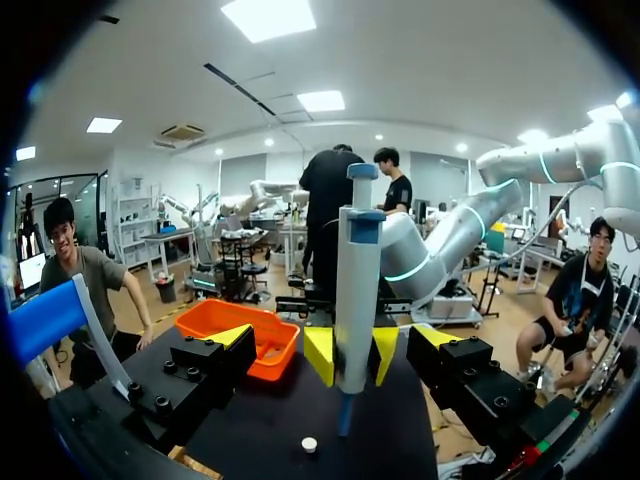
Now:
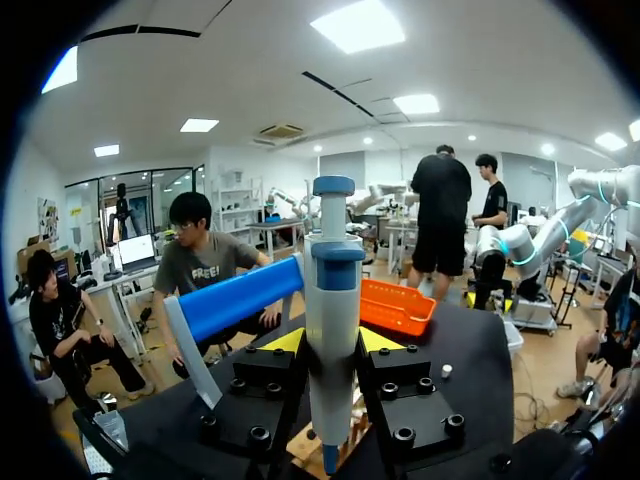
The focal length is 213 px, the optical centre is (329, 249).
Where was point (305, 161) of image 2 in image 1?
[206, 165]
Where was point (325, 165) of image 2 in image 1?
[227, 170]
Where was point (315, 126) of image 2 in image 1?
[216, 126]
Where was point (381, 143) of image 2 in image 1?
[283, 145]
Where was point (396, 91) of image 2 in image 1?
[300, 86]
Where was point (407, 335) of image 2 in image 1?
[261, 381]
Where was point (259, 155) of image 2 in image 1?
[161, 159]
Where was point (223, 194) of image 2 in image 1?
[122, 203]
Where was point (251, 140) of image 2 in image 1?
[152, 142]
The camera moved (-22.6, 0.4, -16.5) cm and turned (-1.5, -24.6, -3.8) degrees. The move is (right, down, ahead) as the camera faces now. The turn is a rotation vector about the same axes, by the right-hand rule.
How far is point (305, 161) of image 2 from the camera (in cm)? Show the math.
In image 1: (206, 165)
Lens distortion: too large to triangulate
Depth by eye ≈ 625.8 cm
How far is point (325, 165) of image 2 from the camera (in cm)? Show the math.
In image 1: (227, 170)
Lens distortion: too large to triangulate
Depth by eye ≈ 636.8 cm
